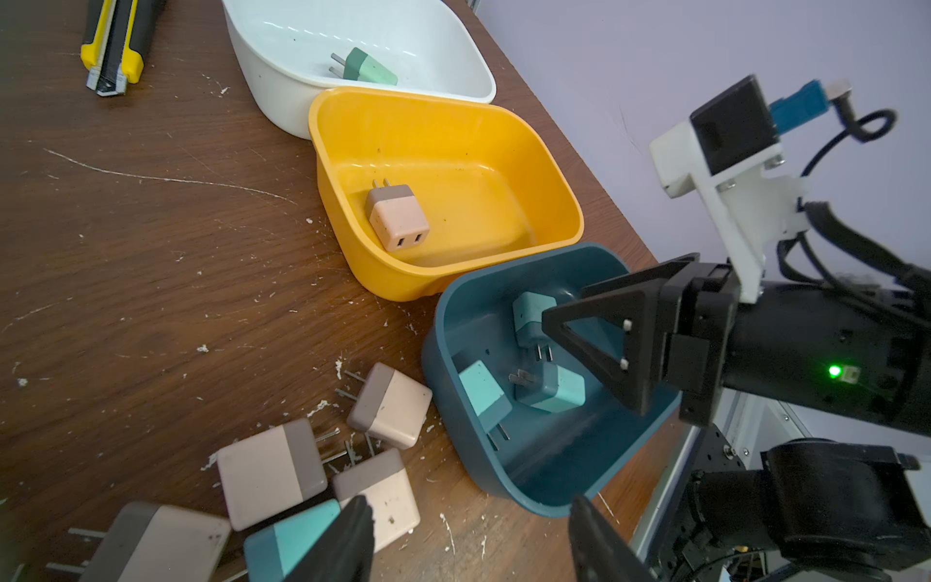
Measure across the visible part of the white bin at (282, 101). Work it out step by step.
Actual size ~ 24.6 cm
Opposite edges: (241, 70), (489, 70)
Size in pixels = 489 - 241 = 248 px
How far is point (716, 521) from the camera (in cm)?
30.4
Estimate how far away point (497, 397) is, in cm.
25.0
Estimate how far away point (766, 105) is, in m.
0.136
